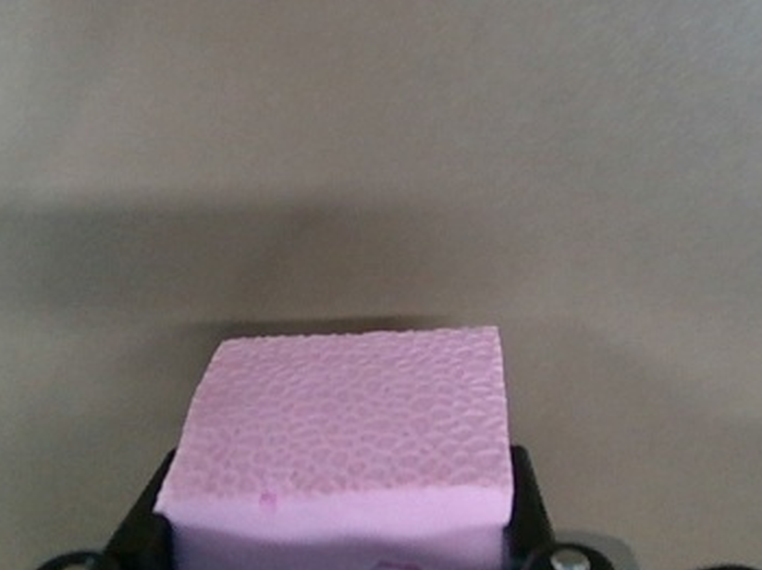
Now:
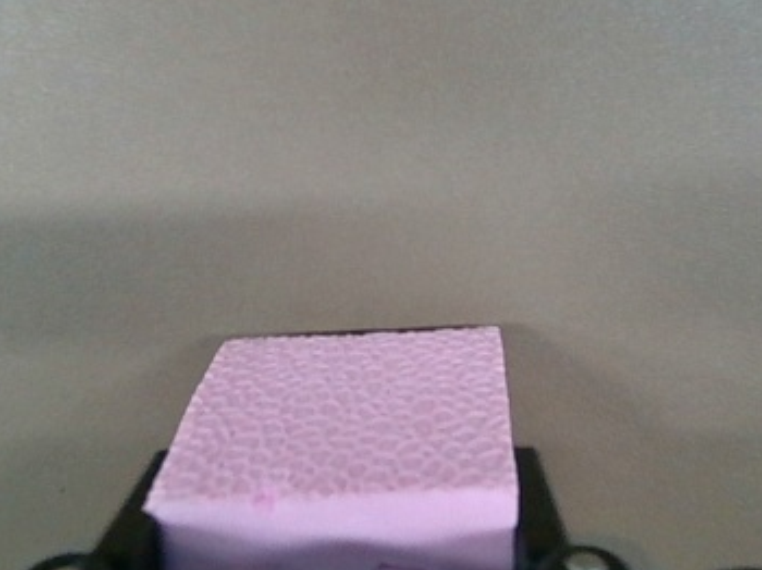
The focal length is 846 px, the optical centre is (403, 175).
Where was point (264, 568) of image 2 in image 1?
moved
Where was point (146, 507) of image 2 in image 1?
on the gripper
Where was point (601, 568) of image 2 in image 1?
on the gripper
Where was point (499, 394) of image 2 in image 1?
moved
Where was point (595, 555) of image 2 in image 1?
on the gripper
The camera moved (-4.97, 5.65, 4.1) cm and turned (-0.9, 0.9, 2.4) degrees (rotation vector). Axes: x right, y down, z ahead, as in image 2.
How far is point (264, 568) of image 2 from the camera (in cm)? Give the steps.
In image 1: it moved, so can't triangulate
Depth ≈ 12.7 cm
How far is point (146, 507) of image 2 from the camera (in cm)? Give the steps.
In image 1: it moves with the camera, so can't triangulate
Depth ≈ 13.0 cm
